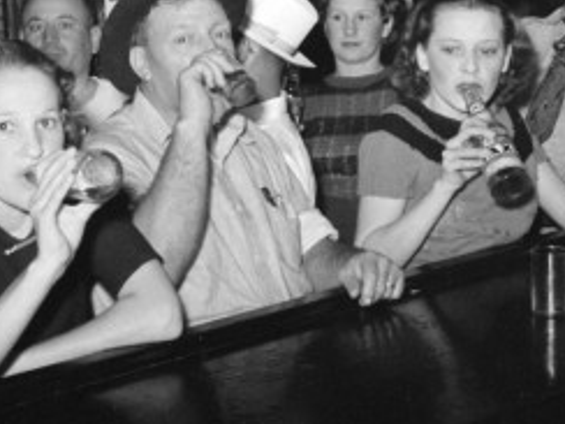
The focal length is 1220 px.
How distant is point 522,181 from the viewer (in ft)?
8.89

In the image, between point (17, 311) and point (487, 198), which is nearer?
point (17, 311)

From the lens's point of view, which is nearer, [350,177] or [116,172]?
[116,172]

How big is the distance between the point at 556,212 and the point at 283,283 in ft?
2.48

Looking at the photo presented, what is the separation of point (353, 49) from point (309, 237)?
1186 mm

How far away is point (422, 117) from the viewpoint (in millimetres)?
2847

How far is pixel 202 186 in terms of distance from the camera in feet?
8.18

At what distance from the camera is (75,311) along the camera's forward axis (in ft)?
7.35

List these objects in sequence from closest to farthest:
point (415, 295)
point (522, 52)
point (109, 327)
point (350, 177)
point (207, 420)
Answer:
point (207, 420)
point (109, 327)
point (415, 295)
point (350, 177)
point (522, 52)

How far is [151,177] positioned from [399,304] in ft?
2.04

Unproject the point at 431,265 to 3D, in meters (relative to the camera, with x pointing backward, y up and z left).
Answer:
(-2.63, -0.11, -0.32)

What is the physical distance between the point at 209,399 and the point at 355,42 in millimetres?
2145

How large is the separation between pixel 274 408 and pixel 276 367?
0.67 ft

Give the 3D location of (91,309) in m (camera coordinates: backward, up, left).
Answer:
(-2.33, -0.19, 0.37)

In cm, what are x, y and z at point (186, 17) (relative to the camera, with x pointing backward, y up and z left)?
(-265, 43, 21)

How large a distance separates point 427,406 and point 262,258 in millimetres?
848

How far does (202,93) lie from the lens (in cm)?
250

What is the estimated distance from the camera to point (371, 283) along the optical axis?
2.37m

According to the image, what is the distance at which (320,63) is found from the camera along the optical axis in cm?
497

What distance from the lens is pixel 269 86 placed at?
3.50 meters

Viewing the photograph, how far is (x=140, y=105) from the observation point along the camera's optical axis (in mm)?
2707

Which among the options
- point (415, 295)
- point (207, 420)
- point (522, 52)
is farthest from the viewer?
point (522, 52)

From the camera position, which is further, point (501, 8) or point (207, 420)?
point (501, 8)
